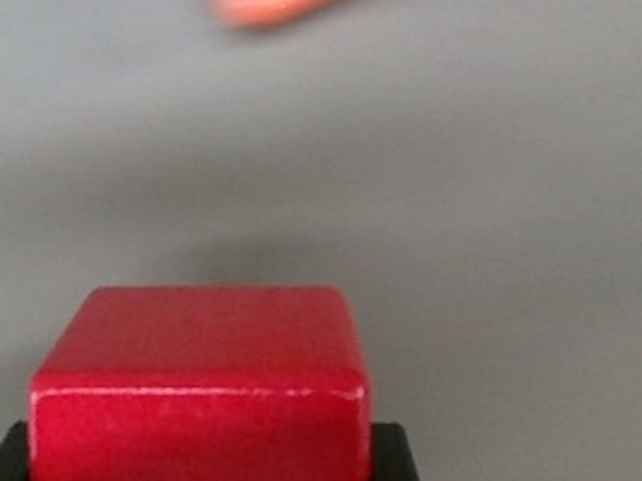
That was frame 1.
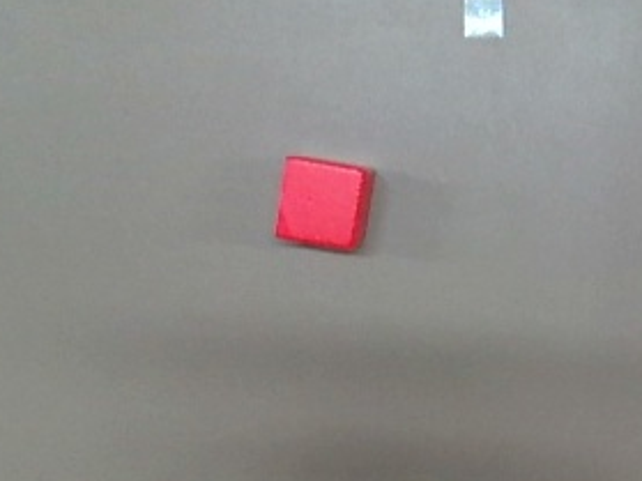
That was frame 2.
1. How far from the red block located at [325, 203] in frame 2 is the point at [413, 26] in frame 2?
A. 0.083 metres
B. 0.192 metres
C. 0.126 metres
C
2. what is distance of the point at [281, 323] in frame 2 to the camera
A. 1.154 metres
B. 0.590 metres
B
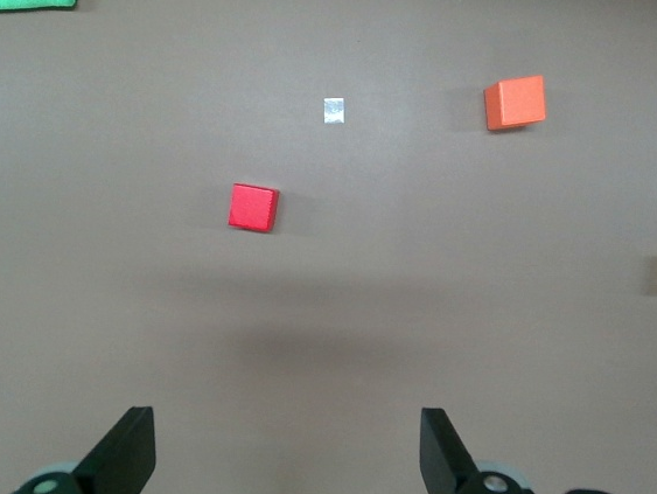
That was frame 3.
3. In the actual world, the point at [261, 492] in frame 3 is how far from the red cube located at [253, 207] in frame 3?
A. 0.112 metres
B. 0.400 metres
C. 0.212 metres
B
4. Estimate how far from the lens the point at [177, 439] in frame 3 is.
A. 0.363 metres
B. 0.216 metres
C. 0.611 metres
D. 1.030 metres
C
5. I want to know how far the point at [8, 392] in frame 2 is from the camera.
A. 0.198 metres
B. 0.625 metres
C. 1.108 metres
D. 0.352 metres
B
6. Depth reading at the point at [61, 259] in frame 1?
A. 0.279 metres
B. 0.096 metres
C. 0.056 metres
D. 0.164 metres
A
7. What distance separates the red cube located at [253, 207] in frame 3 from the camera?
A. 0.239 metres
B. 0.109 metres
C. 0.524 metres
C
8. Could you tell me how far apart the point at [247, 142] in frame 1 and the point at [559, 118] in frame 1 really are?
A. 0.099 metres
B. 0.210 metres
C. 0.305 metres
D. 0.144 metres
A
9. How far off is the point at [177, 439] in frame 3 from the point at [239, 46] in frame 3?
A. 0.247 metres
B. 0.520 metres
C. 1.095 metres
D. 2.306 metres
B
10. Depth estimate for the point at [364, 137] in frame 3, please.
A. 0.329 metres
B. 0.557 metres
B
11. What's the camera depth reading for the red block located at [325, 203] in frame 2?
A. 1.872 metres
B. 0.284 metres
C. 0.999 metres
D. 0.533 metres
D
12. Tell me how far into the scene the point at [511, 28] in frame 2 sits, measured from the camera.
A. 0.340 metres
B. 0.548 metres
B
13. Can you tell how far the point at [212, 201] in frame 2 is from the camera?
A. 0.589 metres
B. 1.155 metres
A
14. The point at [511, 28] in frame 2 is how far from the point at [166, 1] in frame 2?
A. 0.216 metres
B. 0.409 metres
A
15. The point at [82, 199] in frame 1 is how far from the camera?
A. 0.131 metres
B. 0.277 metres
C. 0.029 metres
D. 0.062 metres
B
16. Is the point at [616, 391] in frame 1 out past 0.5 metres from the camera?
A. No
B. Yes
A
